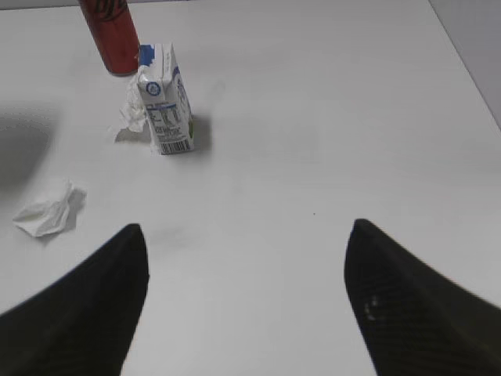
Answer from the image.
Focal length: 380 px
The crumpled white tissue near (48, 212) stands 2.9 cm high.
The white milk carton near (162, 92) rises 10.2 cm from the tabletop.
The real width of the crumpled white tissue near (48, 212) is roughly 3.8 cm.
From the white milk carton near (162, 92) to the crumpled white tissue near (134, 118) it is 9.5 cm.
